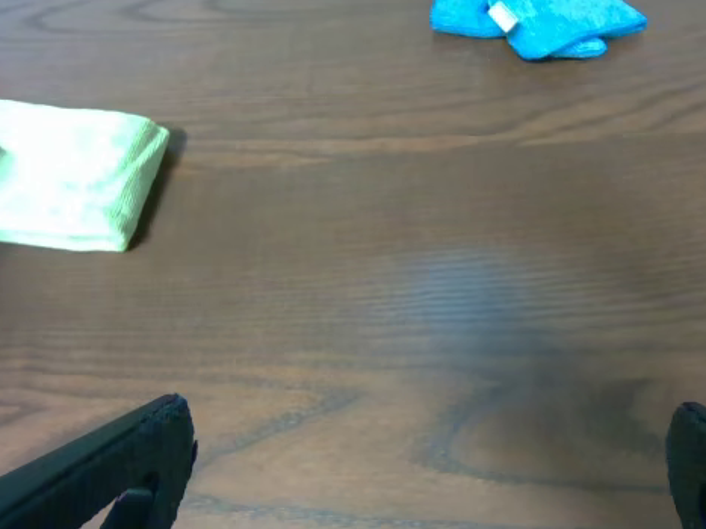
* **lens-to-cloth @ <52, 168> distance:** 34.4 centimetres.
* **the cloth @ <52, 168> left-right relation to gripper:** Left.
